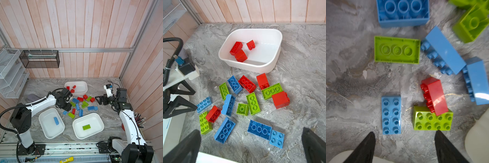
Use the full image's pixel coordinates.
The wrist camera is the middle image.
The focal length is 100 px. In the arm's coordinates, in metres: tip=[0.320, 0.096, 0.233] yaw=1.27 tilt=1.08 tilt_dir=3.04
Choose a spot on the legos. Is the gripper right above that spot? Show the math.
Legos: at (253, 103)
Where the gripper would land: (276, 143)
Offset right in the image ≈ -0.059 m
Offset up in the image ≈ 0.107 m
Image right, in the arm's axes = (cos(yaw), sin(yaw)) = (cos(1.27), sin(1.27)) = (0.296, 0.955)
Image up, in the arm's axes = (-sin(yaw), cos(yaw)) = (-0.955, 0.296)
Move = offset right × image right + offset up × image up = -0.059 × (0.296, 0.955) + 0.107 × (-0.955, 0.296) = (-0.120, -0.025) m
New position = tip + move = (0.320, 0.096) + (-0.120, -0.025) = (0.200, 0.071) m
Distance to move = √((-0.120)² + (-0.025)²) = 0.123 m
Lined up (within 0.02 m)? 0.123 ≥ 0.02, so no
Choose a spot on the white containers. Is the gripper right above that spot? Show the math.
White containers: at (252, 68)
Where the gripper would land: (276, 143)
Offset right in the image ≈ -0.046 m
Offset up in the image ≈ 0.208 m
Image right, in the arm's axes = (cos(yaw), sin(yaw)) = (cos(1.27), sin(1.27)) = (0.296, 0.955)
Image up, in the arm's axes = (-sin(yaw), cos(yaw)) = (-0.955, 0.296)
Move = offset right × image right + offset up × image up = -0.046 × (0.296, 0.955) + 0.208 × (-0.955, 0.296) = (-0.212, 0.018) m
New position = tip + move = (0.320, 0.096) + (-0.212, 0.018) = (0.108, 0.114) m
Distance to move = √((-0.212)² + 0.018²) = 0.213 m
Lined up (within 0.02 m)? 0.213 ≥ 0.02, so no
